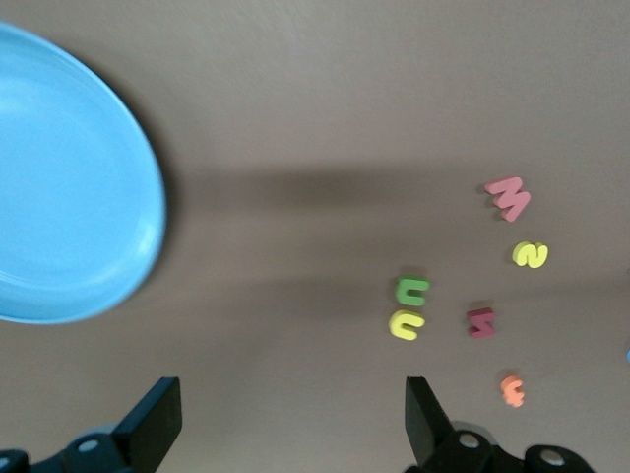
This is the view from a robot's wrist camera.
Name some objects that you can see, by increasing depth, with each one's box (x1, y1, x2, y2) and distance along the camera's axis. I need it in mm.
1. blue plate: [0, 23, 165, 324], 272 mm
2. yellow letter: [513, 241, 548, 268], 305 mm
3. yellow letter: [389, 309, 425, 341], 321 mm

